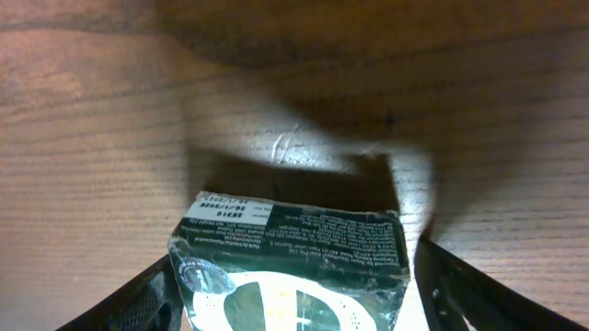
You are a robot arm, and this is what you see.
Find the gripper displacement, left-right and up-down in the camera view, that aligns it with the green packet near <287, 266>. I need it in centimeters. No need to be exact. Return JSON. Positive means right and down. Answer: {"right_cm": 0, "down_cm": -2}
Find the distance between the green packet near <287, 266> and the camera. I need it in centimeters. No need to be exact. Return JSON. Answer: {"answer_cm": 7}
